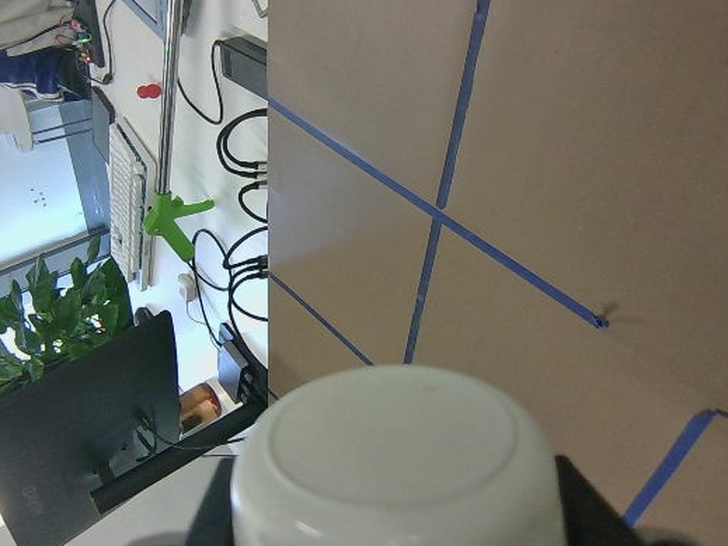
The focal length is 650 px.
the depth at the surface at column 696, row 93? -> I'd say 35.4 centimetres.
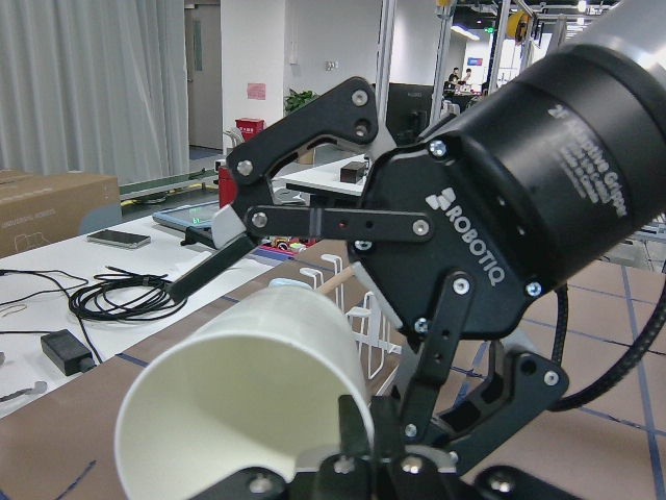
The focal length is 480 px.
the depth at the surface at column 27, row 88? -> I'd say 330.4 centimetres.
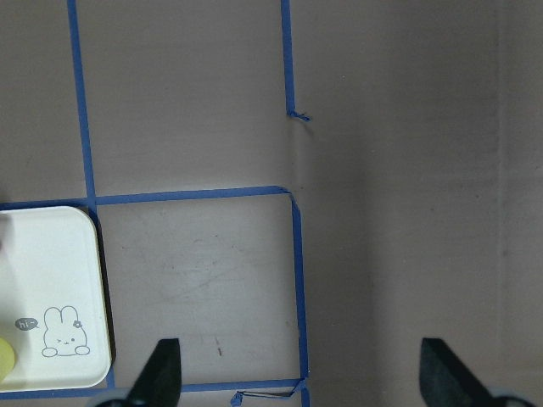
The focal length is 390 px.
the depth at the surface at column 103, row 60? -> I'd say 44.8 centimetres.
